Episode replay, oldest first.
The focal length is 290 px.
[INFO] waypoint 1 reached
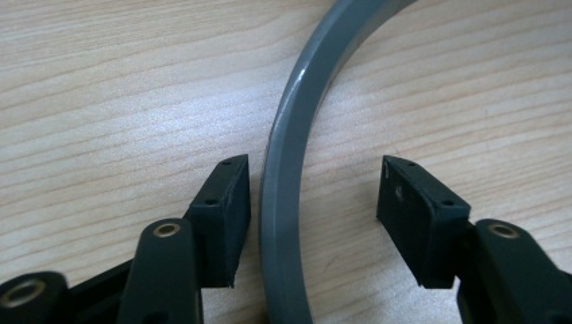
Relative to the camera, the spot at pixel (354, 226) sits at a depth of 0.108 meters.
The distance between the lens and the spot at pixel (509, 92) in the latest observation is 0.120 meters.
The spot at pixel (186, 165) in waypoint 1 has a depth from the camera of 0.112 meters.
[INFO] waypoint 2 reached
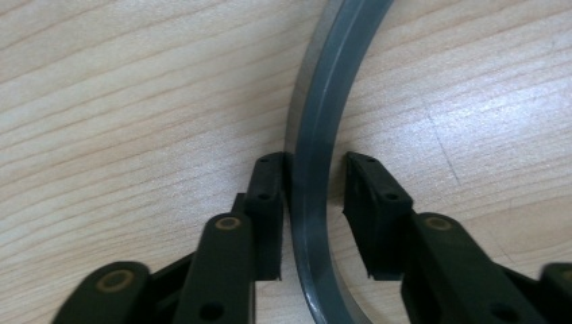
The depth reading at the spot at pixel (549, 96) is 0.097 meters.
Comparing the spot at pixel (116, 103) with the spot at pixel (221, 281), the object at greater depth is the spot at pixel (116, 103).
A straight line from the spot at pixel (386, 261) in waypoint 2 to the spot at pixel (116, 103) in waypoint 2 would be 0.097 meters long.
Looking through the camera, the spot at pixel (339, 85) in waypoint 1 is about 0.119 meters away.
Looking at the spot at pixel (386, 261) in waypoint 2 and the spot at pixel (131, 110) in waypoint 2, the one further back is the spot at pixel (131, 110) in waypoint 2.
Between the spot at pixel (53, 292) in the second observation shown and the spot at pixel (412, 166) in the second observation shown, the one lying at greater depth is the spot at pixel (53, 292) in the second observation shown.
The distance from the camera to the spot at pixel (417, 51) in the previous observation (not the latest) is 0.123 meters.
